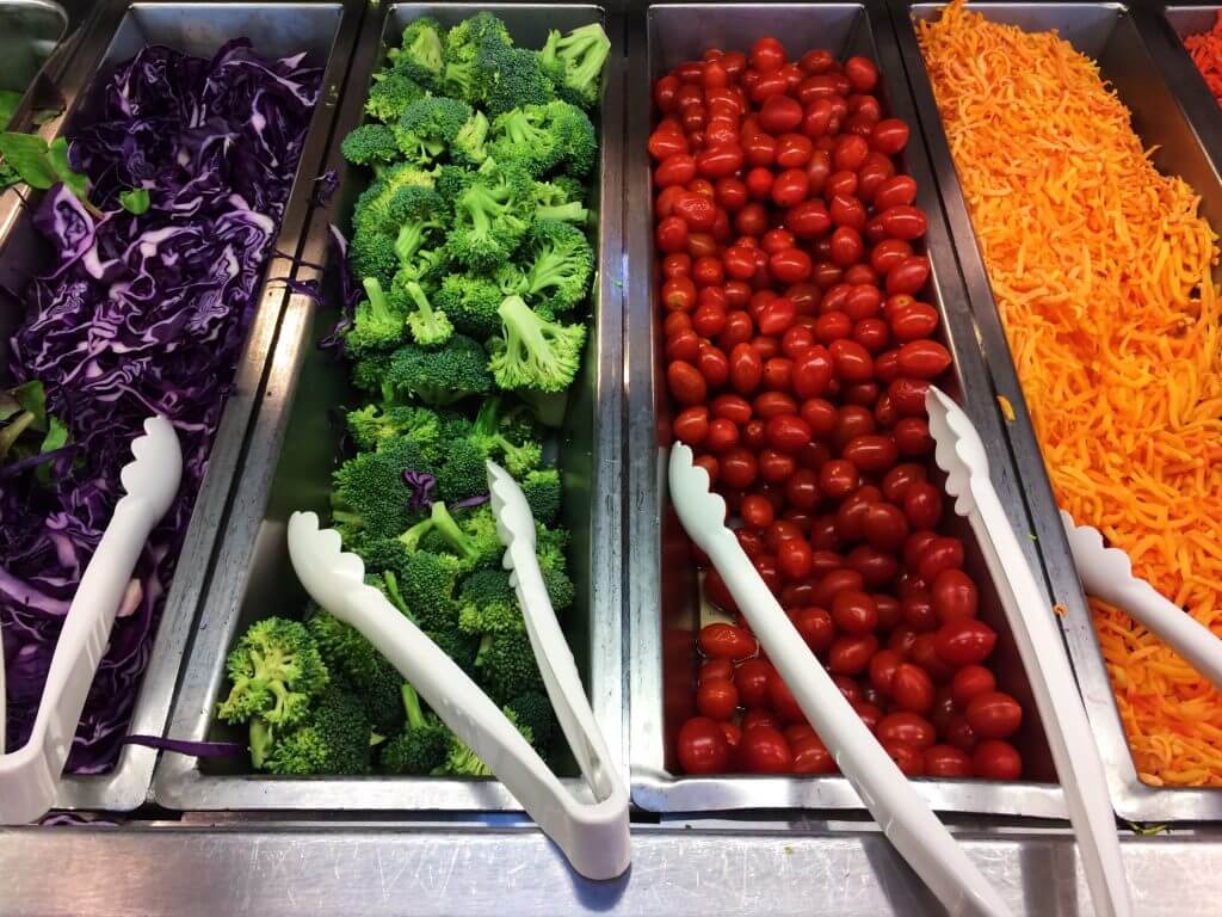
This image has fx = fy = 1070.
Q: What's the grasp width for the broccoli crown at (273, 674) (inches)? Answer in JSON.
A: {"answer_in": 1.9}
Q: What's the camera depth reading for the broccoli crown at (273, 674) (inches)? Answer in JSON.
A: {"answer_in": 21.4}
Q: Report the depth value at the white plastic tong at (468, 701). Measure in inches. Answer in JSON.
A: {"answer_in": 17.6}
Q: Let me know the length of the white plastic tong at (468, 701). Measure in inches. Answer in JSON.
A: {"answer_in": 7.9}
